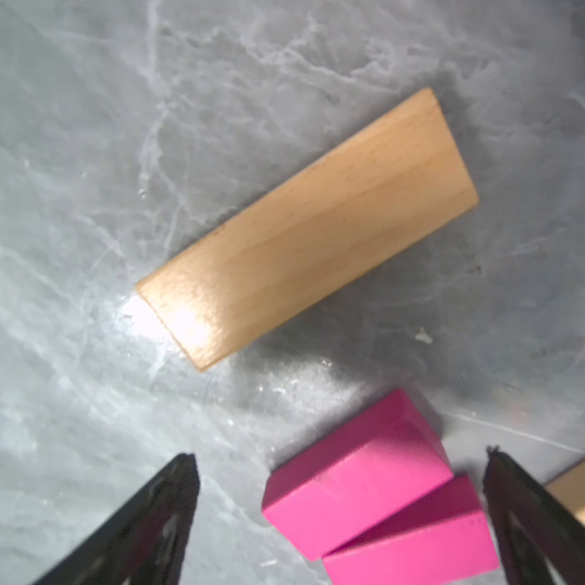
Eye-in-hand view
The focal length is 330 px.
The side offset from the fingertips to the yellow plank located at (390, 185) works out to 1.5cm right.
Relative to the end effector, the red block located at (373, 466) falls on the right.
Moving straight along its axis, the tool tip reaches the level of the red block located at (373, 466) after 0.9cm.
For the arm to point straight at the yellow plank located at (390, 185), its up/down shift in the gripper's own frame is 7.2cm up.
